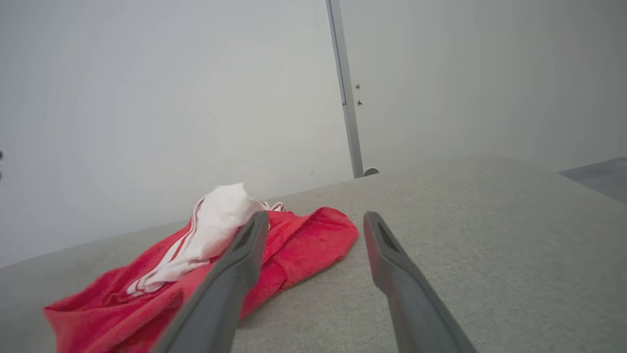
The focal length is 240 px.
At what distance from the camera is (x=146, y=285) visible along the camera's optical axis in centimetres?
20.2

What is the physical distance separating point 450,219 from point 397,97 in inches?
16.88

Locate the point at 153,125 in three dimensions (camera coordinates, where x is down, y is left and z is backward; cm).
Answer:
(-15.8, 36.3, -54.0)

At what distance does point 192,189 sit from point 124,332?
0.491m

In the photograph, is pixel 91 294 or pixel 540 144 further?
pixel 540 144

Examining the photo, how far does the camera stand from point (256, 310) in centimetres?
21.7

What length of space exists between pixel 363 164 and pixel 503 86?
0.401m

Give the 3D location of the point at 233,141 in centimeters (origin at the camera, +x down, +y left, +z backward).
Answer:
(-12.8, 18.9, -57.2)

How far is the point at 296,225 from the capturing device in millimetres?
233

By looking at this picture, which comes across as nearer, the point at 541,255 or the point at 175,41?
the point at 541,255

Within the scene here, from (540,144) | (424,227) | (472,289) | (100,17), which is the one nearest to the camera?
(472,289)

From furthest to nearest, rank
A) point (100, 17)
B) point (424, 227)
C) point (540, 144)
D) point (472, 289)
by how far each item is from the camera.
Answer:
point (540, 144) → point (100, 17) → point (424, 227) → point (472, 289)

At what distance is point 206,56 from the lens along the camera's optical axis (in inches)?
19.92

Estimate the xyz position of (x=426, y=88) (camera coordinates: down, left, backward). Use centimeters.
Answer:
(-26.2, -27.8, -59.1)

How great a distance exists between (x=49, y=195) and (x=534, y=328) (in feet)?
2.959

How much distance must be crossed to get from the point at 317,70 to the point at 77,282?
0.575 metres

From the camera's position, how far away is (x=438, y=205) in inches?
11.52

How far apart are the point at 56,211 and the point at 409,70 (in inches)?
36.98

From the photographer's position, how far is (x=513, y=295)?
6.86 inches

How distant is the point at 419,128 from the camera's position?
24.65 inches

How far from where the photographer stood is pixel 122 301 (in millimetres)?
205

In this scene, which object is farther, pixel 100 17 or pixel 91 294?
pixel 100 17

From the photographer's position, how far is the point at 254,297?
0.667ft
